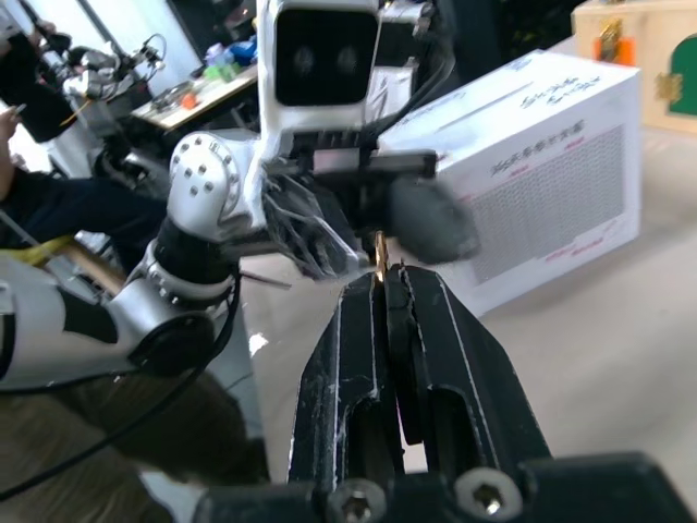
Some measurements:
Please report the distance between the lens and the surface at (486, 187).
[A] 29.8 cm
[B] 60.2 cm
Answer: [A]
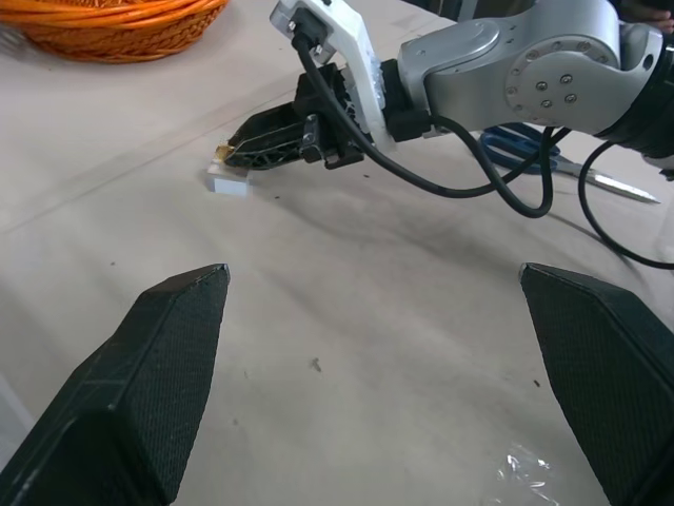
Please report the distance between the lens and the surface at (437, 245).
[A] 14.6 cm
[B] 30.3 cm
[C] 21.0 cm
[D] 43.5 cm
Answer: [B]
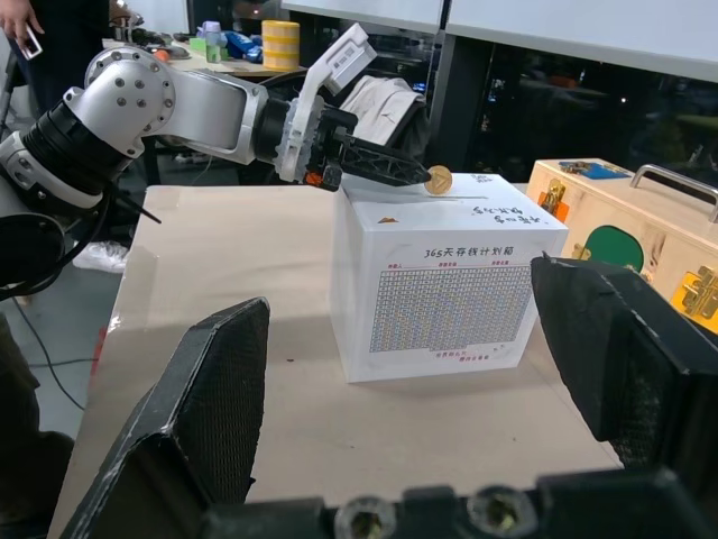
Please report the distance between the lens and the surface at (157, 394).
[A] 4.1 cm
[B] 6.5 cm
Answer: [B]
